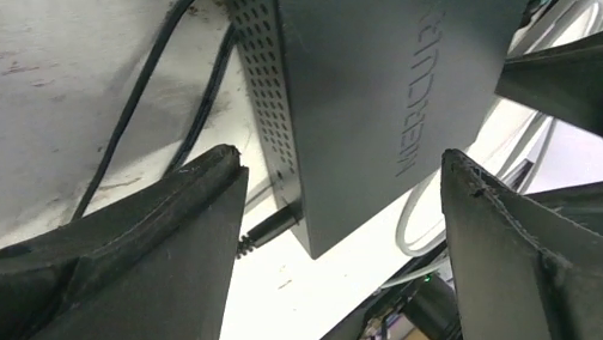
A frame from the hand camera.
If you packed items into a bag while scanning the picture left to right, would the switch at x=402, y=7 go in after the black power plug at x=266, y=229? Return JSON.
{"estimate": "yes"}
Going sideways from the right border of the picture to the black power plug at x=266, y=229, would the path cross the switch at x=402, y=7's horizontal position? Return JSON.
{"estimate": "yes"}
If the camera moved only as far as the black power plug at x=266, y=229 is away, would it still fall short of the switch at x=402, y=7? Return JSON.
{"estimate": "no"}
